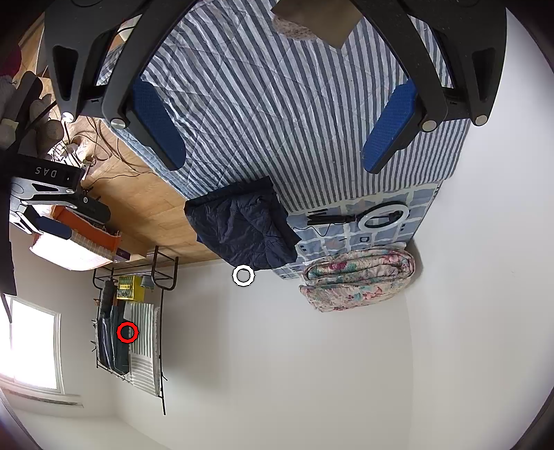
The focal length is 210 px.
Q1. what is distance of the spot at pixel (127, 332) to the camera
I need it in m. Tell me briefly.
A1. About 1.85 metres.

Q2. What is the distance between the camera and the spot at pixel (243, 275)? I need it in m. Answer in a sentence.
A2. The spot at pixel (243, 275) sits about 2.14 metres away.

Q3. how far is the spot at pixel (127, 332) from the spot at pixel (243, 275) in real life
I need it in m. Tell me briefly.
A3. Close to 1.64 metres.

